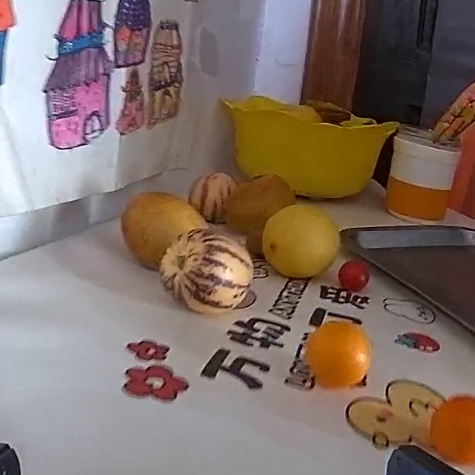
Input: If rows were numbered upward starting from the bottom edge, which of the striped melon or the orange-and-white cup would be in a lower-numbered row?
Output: the striped melon
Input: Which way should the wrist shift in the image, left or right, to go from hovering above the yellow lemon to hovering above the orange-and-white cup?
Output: right
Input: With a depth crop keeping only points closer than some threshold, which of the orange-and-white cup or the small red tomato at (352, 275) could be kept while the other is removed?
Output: the small red tomato
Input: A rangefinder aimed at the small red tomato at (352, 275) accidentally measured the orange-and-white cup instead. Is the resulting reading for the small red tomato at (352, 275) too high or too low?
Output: too high
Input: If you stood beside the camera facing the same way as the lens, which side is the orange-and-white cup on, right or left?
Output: right
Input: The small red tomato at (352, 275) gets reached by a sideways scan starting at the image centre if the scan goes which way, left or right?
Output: right
